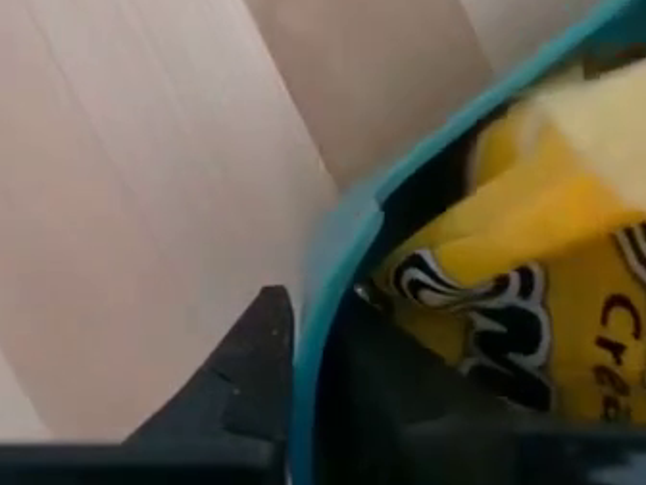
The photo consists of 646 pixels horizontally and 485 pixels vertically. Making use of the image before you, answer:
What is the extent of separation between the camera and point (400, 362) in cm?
7.8

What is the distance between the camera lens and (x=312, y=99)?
5.90 inches

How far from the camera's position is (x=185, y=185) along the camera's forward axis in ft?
0.482

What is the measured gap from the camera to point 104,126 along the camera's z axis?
14.1 centimetres

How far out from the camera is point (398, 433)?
64 millimetres

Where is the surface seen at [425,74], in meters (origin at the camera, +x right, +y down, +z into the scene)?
(0.024, -0.040, 0.154)

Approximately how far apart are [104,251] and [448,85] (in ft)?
0.302

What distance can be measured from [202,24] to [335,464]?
4.03 inches

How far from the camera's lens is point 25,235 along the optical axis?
0.463ft

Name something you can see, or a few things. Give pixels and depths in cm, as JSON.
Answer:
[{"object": "wall", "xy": [308, 378], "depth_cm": 8.8}]

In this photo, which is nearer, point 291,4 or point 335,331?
point 335,331

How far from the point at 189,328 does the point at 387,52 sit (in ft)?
0.268

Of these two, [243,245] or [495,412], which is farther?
[243,245]

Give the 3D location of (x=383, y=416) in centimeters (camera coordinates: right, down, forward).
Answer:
(0.6, 1.8, 6.8)

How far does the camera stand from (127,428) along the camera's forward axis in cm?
15.2

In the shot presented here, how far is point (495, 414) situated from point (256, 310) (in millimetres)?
40

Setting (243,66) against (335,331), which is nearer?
(335,331)

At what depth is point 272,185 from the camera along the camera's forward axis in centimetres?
15.1
